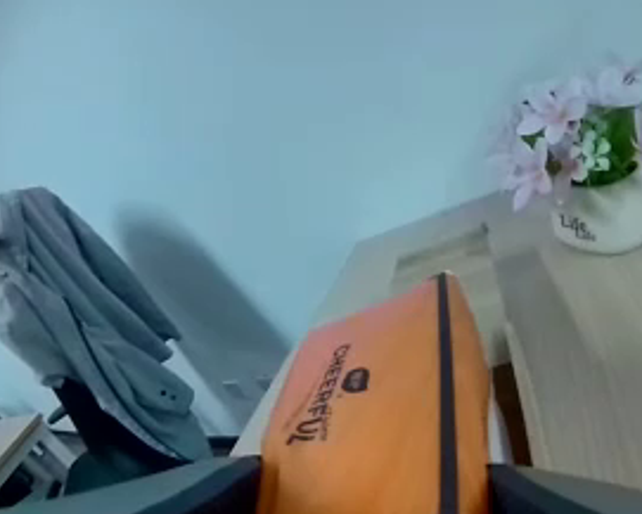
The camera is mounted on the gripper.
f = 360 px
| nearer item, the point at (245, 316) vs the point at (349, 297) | the point at (349, 297) |
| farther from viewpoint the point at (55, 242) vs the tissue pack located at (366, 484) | the point at (55, 242) |
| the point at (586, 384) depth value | 0.202 m |
